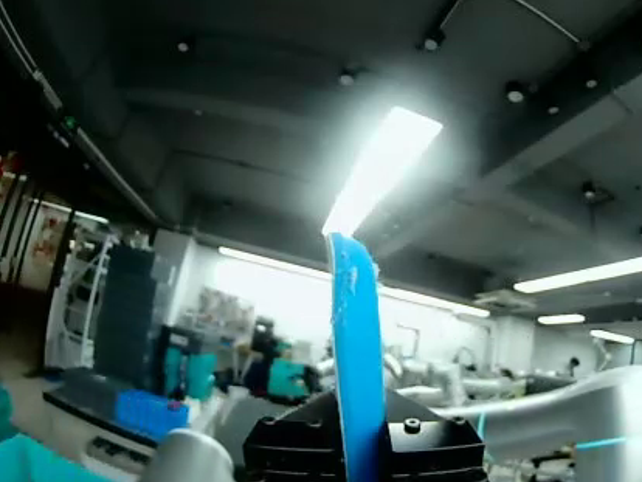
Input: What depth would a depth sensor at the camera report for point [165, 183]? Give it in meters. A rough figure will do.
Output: 4.4
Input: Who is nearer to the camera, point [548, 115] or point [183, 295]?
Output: point [548, 115]
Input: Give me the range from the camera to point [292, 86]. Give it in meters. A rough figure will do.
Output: 2.5
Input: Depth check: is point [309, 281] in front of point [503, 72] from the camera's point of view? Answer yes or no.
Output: no
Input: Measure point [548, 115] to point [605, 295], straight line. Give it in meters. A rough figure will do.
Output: 4.1
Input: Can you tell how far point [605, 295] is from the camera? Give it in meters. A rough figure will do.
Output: 3.8
